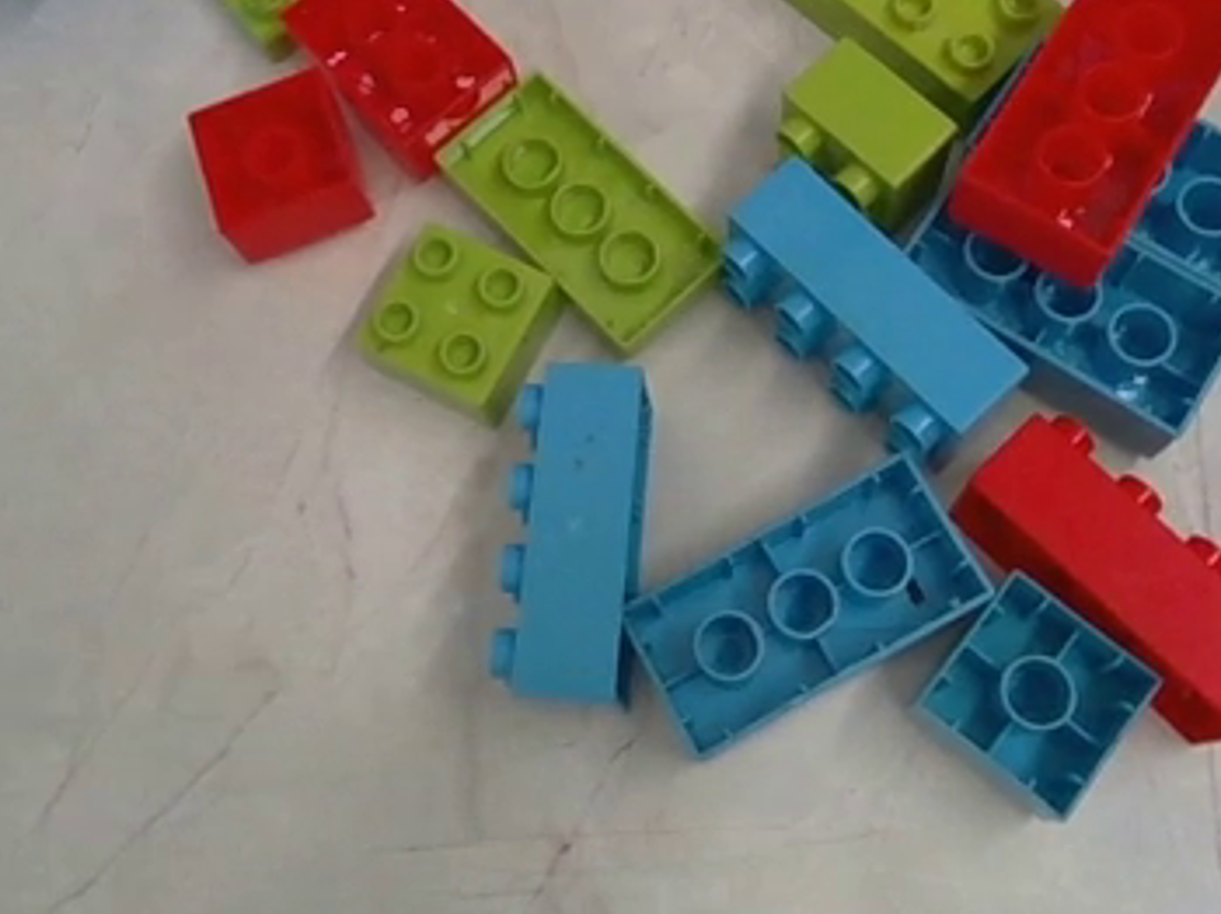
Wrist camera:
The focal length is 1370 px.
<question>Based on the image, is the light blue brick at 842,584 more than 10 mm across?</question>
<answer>Yep.</answer>
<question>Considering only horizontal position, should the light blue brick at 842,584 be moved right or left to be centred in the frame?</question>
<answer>left</answer>
